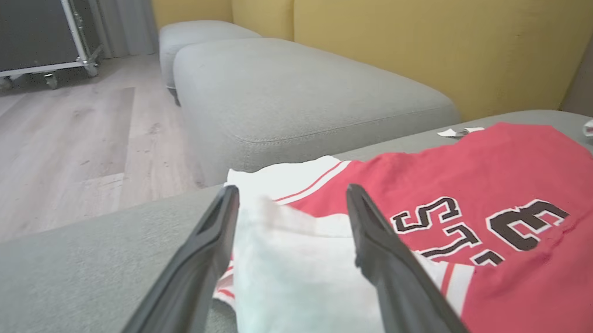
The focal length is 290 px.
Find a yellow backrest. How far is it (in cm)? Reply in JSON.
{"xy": [470, 19], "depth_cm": 62.1}
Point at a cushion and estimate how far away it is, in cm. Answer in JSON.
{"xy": [317, 105], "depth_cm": 55.4}
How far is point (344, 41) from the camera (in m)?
1.066
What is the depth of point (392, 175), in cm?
27.5
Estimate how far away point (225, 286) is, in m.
0.177
